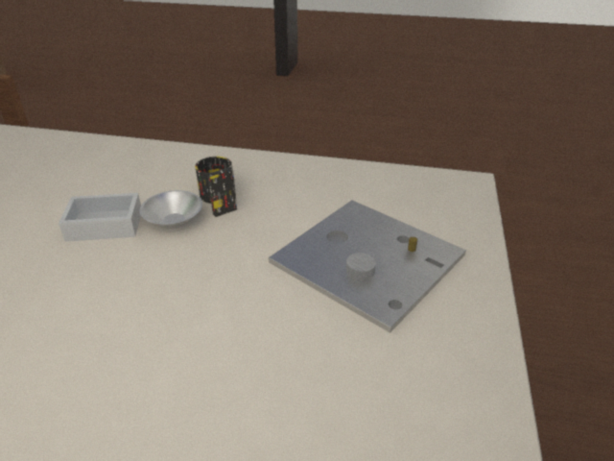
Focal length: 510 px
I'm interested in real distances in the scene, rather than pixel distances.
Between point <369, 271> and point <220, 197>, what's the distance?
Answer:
28.7 cm
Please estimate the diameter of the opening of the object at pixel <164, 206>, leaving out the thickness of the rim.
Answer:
9.2 cm
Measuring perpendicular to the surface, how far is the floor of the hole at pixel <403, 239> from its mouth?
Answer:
0.7 cm
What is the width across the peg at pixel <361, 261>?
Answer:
4.1 cm
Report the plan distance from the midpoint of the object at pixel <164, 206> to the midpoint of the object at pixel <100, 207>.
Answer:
11.1 cm
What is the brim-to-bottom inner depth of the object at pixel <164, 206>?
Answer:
2.5 cm
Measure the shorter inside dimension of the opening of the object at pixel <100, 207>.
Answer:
6.2 cm
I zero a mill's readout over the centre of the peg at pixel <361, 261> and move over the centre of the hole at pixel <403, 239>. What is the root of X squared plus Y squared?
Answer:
10.4 cm
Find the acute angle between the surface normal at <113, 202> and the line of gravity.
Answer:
90°
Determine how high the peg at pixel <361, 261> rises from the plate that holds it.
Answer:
1.6 cm
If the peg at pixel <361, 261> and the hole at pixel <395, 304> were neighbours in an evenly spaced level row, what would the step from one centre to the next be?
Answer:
8.0 cm
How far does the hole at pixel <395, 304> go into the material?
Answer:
0.7 cm
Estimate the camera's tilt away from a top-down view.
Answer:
54°
